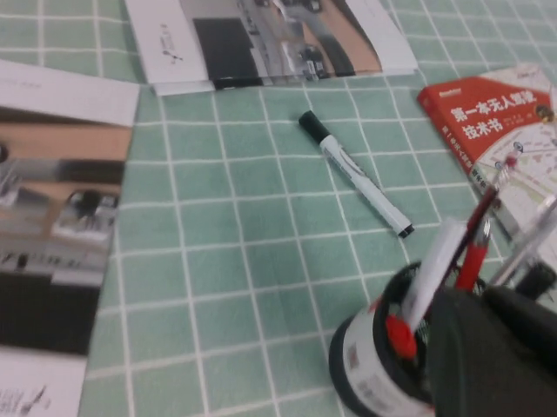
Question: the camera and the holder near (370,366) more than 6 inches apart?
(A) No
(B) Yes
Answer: (B)

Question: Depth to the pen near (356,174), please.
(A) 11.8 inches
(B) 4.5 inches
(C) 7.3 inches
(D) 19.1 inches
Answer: (D)

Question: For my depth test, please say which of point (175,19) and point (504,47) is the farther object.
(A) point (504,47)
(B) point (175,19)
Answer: (A)

